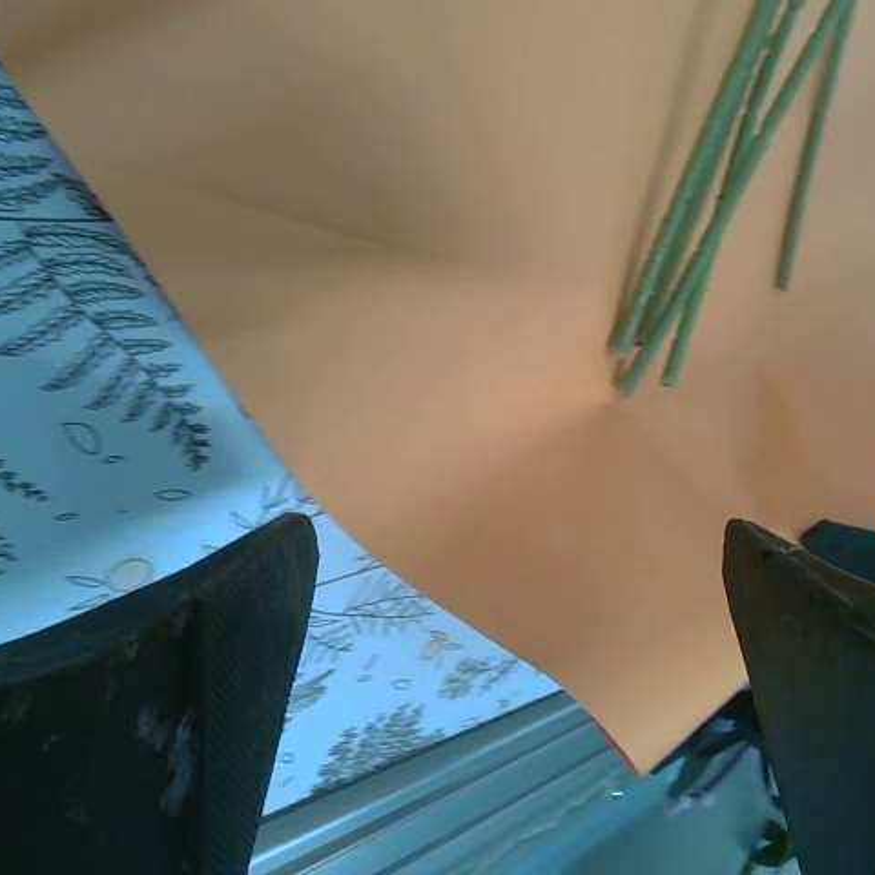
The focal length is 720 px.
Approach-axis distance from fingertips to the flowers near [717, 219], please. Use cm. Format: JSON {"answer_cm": 13.1}
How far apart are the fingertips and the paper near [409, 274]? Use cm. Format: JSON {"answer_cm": 6.5}
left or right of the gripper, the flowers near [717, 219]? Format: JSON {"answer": "right"}
